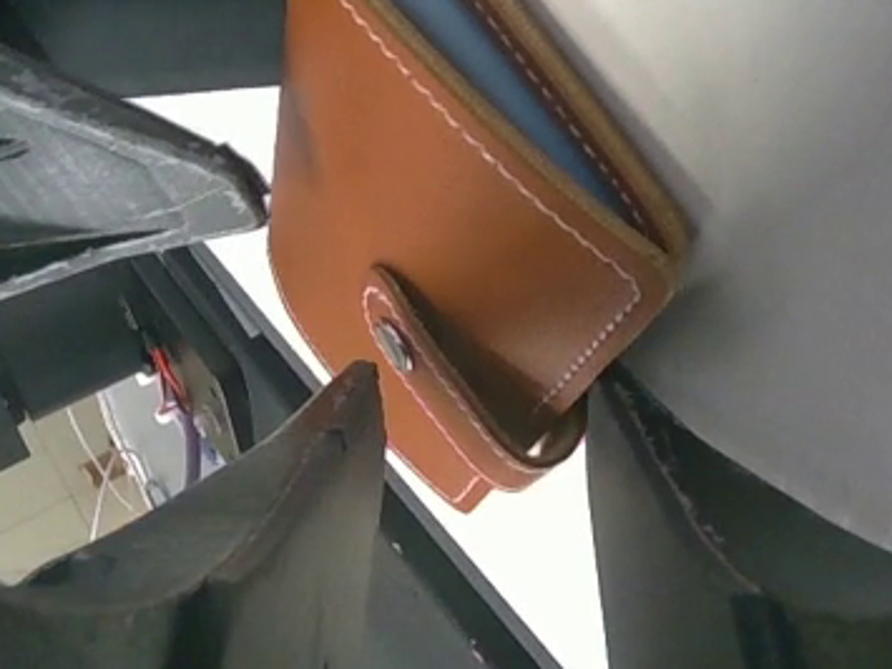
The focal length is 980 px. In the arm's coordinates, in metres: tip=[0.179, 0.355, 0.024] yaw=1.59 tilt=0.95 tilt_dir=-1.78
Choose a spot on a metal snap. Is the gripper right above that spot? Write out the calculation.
Metal snap: pixel (395, 343)
Spot straight below the gripper: (486, 378)
Offset right in the image ≈ -0.010 m
Offset up in the image ≈ 0.004 m
Image right, in the arm's axes = (cos(yaw), sin(yaw)) = (cos(1.59), sin(1.59)) = (-0.019, 1.000)
Image up, in the arm's axes = (-sin(yaw), cos(yaw)) = (-1.000, -0.019)
Move = offset right × image right + offset up × image up = -0.010 × (-0.019, 1.000) + 0.004 × (-1.000, -0.019) = (-0.004, -0.010) m
Target = tip + move = (0.179, 0.355) + (-0.004, -0.010) = (0.175, 0.345) m
Distance to move = √((-0.004)² + (-0.010)²) = 0.011 m
Lined up (within 0.02 m)? 0.011 < 0.02, so yes
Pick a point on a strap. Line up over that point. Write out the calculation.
Strap: pixel (435, 383)
Spot straight below the gripper: (486, 378)
Offset right in the image ≈ -0.001 m
Offset up in the image ≈ 0.003 m
Image right, in the arm's axes = (cos(yaw), sin(yaw)) = (cos(1.59), sin(1.59)) = (-0.019, 1.000)
Image up, in the arm's axes = (-sin(yaw), cos(yaw)) = (-1.000, -0.019)
Move = offset right × image right + offset up × image up = -0.001 × (-0.019, 1.000) + 0.003 × (-1.000, -0.019) = (-0.003, -0.001) m
Target = tip + move = (0.179, 0.355) + (-0.003, -0.001) = (0.176, 0.354) m
Distance to move = √((-0.003)² + (-0.001)²) = 0.003 m
Already lined up (within 0.02 m)? 0.003 < 0.02, so yes
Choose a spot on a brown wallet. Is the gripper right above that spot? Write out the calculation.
Brown wallet: pixel (418, 189)
Spot straight below the gripper: (486, 378)
Offset right in the image ≈ -0.008 m
Offset up in the image ≈ 0.032 m
Image right, in the arm's axes = (cos(yaw), sin(yaw)) = (cos(1.59), sin(1.59)) = (-0.019, 1.000)
Image up, in the arm's axes = (-sin(yaw), cos(yaw)) = (-1.000, -0.019)
Move = offset right × image right + offset up × image up = -0.008 × (-0.019, 1.000) + 0.032 × (-1.000, -0.019) = (-0.032, -0.009) m
Target = tip + move = (0.179, 0.355) + (-0.032, -0.009) = (0.147, 0.346) m
Distance to move = √((-0.032)² + (-0.009)²) = 0.033 m
Lined up (within 0.02 m)? 0.033 ≥ 0.02, so no
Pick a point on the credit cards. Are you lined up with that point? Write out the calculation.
Credit cards: pixel (463, 28)
Spot straight below the gripper: (486, 378)
Offset right in the image ≈ -0.012 m
Offset up in the image ≈ 0.051 m
Image right, in the arm's axes = (cos(yaw), sin(yaw)) = (cos(1.59), sin(1.59)) = (-0.019, 1.000)
Image up, in the arm's axes = (-sin(yaw), cos(yaw)) = (-1.000, -0.019)
Move = offset right × image right + offset up × image up = -0.012 × (-0.019, 1.000) + 0.051 × (-1.000, -0.019) = (-0.051, -0.013) m
Target = tip + move = (0.179, 0.355) + (-0.051, -0.013) = (0.128, 0.342) m
Distance to move = √((-0.051)² + (-0.013)²) = 0.053 m
Lined up (within 0.02 m)? 0.053 ≥ 0.02, so no
